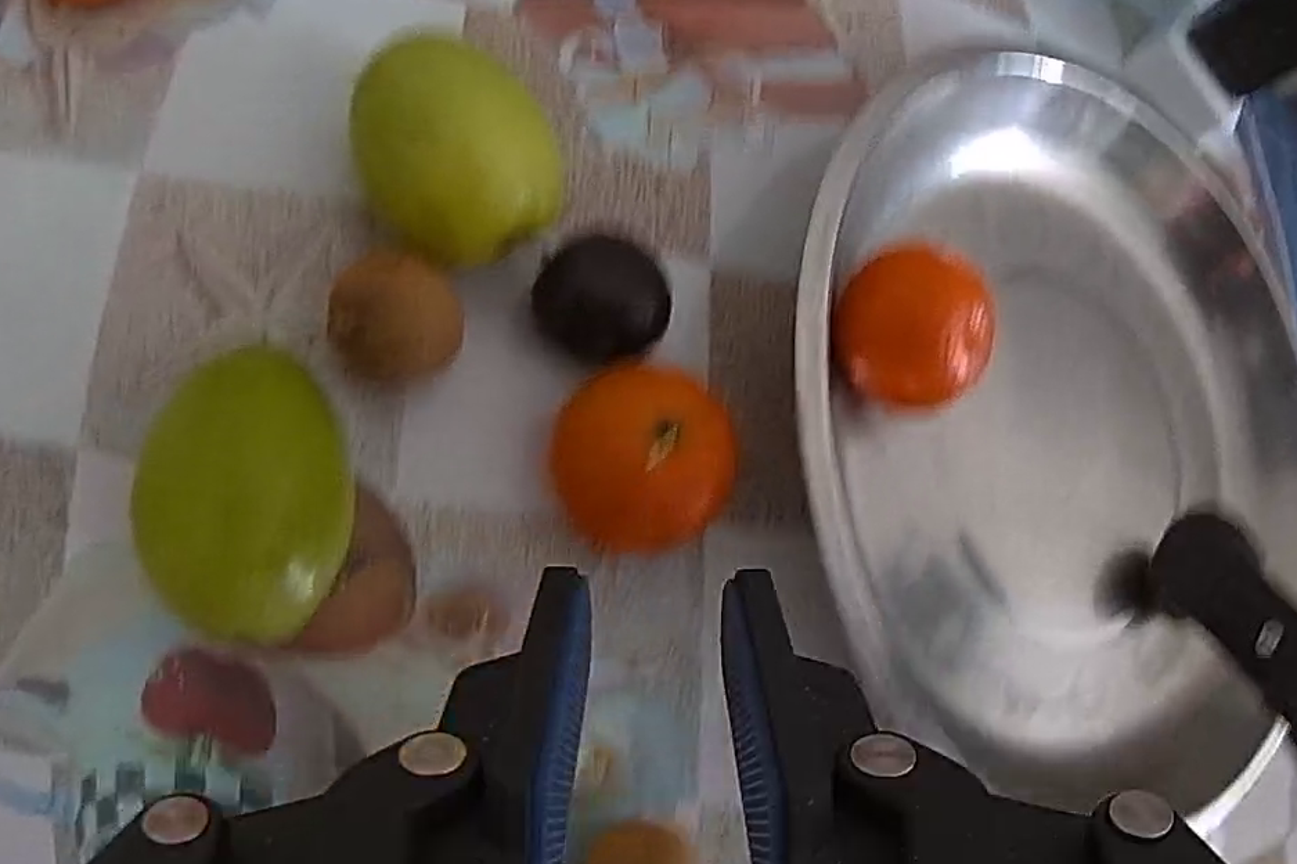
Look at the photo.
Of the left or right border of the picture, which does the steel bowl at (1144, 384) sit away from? left
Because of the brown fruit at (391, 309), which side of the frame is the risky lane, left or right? left
